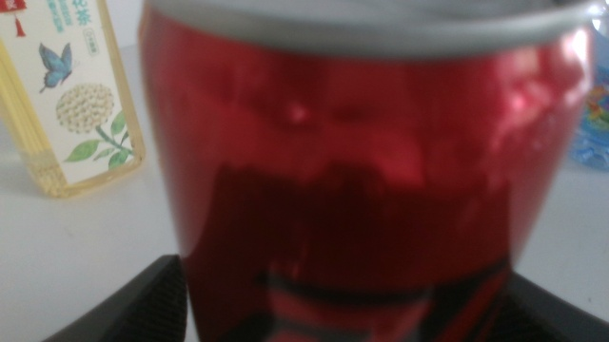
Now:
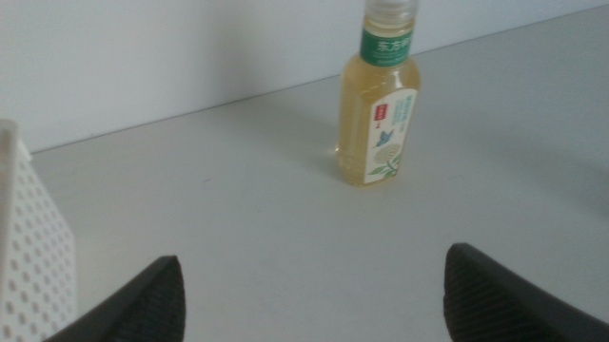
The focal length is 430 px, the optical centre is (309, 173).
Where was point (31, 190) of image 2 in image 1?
out of view
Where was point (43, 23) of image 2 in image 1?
out of view
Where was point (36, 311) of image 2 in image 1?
out of view
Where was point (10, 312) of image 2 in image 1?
out of view
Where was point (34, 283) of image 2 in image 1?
out of view
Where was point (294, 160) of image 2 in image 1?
out of view
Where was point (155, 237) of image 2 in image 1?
out of view
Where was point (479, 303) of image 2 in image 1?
on the gripper
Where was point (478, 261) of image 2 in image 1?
on the gripper
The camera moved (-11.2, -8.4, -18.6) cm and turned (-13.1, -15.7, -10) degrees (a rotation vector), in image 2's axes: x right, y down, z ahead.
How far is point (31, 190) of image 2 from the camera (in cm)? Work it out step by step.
Same point in image 1: out of view, so can't triangulate
Estimated depth: about 32.8 cm
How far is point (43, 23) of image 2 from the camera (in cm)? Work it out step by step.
Same point in image 1: out of view, so can't triangulate
Estimated depth: about 41.2 cm
